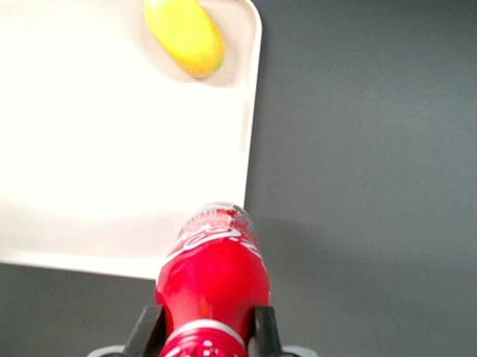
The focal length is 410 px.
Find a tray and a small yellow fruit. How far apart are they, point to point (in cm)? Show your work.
Tray: at (66, 146), depth ≈ 38.6 cm
Small yellow fruit: at (178, 20), depth ≈ 33.2 cm
Difference in the image plane ≈ 15.0 cm
Depth difference = 38.6 − 33.2 = 5.4 cm
Straight-line distance = √(difference in the image plane² + depth difference²) = √(15.0² + 5.4²) = 15.9 cm
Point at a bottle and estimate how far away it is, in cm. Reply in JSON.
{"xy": [214, 278], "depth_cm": 15.4}
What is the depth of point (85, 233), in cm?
39.5
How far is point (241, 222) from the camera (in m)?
0.221
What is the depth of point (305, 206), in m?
0.390
